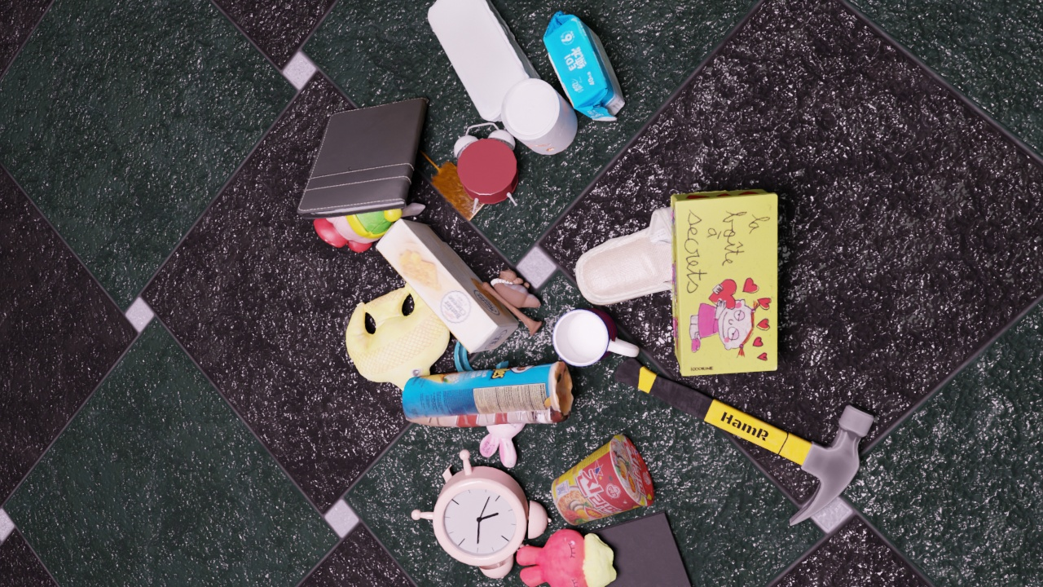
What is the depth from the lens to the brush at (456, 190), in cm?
109.9
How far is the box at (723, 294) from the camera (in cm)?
92.3
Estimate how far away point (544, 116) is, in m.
0.971
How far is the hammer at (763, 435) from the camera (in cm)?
98.2
